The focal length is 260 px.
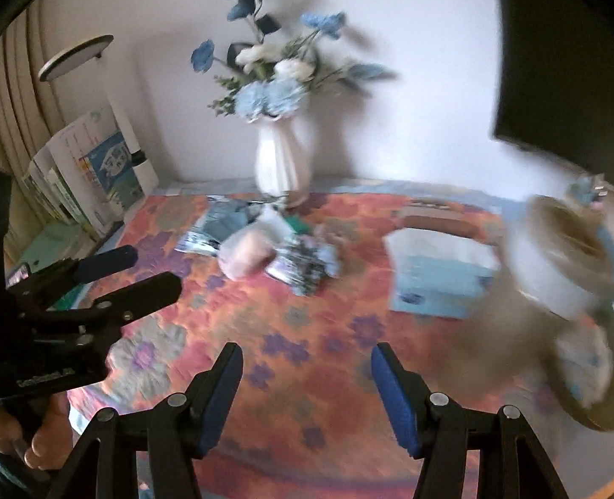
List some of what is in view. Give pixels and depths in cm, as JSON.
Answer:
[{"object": "tabletop", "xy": [302, 361], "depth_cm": 26.0}, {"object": "white vase", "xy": [283, 162], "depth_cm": 40.1}, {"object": "tissue pack", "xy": [437, 269], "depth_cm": 25.5}]

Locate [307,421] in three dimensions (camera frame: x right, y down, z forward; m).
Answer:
(0.000, 0.164, 0.211)

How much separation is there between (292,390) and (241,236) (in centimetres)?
20.3

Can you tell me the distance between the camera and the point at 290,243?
309 millimetres

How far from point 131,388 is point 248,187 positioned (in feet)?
1.42

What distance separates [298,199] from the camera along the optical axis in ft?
1.49

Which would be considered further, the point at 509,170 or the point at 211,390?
the point at 509,170

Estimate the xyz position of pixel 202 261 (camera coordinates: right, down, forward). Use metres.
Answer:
(-0.161, 0.016, 0.380)

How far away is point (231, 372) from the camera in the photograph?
9.3 centimetres

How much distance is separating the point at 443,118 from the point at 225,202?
40.8 cm

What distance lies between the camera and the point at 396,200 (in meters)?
0.44

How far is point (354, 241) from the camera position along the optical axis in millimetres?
382

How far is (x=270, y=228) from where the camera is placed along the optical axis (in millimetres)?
349

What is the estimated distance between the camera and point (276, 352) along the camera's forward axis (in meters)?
0.27

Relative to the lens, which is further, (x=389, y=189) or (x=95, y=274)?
(x=389, y=189)

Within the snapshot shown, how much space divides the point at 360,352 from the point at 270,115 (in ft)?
1.10

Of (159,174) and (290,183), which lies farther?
(159,174)

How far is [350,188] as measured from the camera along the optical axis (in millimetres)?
484
